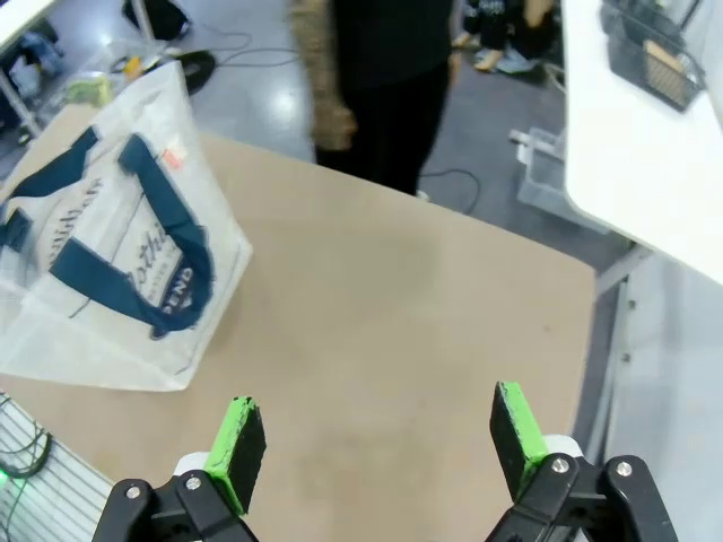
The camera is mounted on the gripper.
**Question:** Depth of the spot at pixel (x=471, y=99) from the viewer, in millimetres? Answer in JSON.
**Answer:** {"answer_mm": 1972}

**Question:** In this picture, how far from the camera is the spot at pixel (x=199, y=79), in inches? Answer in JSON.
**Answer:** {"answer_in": 77.2}

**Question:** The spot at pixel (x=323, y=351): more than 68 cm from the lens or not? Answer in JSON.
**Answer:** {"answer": false}

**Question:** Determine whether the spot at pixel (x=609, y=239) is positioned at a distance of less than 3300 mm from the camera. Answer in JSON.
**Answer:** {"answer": true}

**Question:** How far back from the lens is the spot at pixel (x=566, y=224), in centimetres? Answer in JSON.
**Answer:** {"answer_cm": 170.9}

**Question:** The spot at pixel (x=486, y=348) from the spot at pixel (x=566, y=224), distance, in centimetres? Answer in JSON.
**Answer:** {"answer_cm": 144.0}

